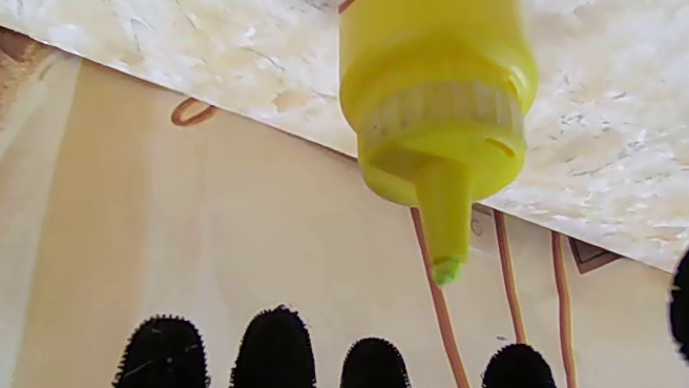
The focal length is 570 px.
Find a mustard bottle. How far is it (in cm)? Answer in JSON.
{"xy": [436, 56], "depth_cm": 11.7}
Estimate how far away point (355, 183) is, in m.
0.365
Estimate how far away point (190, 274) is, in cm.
25.7
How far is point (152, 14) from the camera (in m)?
0.258
